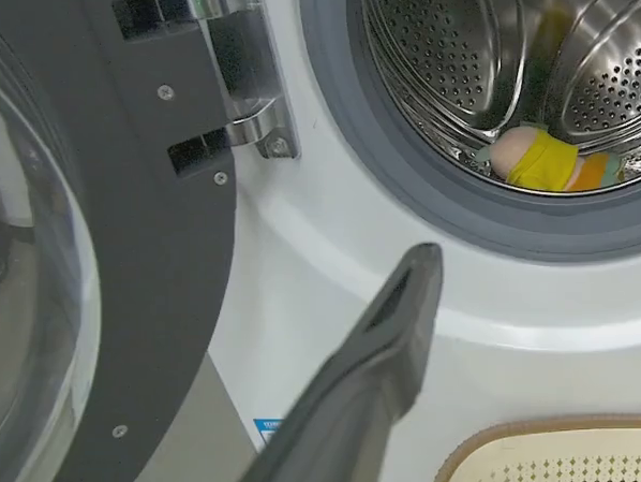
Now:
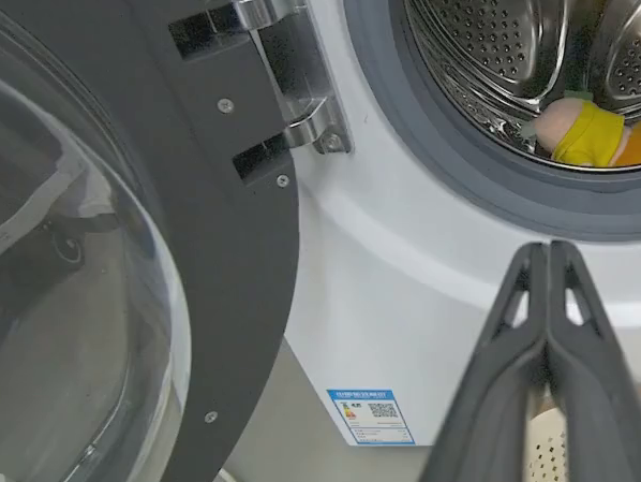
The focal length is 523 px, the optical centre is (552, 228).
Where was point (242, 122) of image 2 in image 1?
[182, 116]
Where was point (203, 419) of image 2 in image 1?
[109, 432]
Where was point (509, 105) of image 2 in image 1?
[465, 136]
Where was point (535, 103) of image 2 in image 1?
[491, 135]
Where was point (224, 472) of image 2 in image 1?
out of view
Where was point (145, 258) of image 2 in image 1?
[63, 246]
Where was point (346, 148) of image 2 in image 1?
[292, 153]
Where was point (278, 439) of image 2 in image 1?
[194, 478]
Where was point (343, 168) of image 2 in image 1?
[288, 174]
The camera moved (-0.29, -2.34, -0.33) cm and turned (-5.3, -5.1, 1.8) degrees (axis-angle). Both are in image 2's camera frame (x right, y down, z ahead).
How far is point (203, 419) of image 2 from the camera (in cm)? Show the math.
Same point in image 1: (109, 432)
Lens distortion: too large to triangulate
Depth by eye ≈ 32.2 cm
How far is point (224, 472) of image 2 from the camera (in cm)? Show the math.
Same point in image 1: out of view, so can't triangulate
Depth by eye ≈ 61.5 cm
